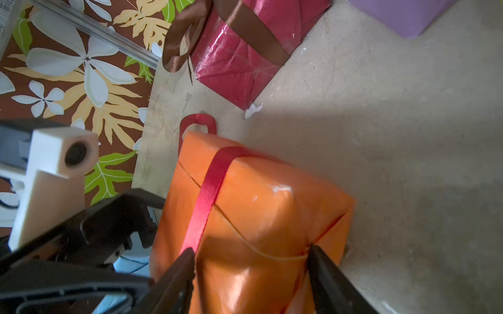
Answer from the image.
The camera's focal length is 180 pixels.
Q1. How far is the brown bow from the end of the gripper fingers?
a) 2 inches
b) 7 inches
c) 4 inches
d) 1 inch
A1. b)

Q2. is the orange gift box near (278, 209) left of the jaws
a) No
b) Yes
A2. a)

